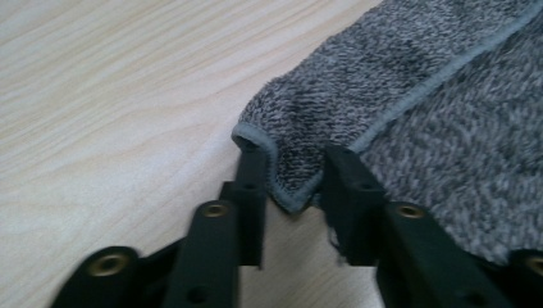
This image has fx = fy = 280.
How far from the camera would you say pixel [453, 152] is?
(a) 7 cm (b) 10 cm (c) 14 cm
(b)

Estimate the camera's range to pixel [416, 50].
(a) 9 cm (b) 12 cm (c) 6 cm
(b)

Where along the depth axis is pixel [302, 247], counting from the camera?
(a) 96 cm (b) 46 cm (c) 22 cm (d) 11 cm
(d)

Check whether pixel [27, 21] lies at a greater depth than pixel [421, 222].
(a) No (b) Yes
(b)

